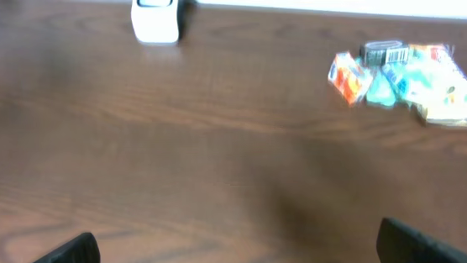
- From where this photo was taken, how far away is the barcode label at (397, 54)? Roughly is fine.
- 17 in
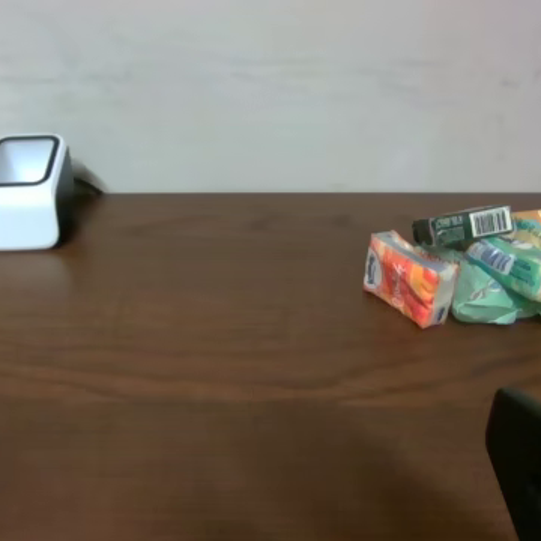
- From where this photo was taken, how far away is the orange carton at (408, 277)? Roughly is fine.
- 15 in
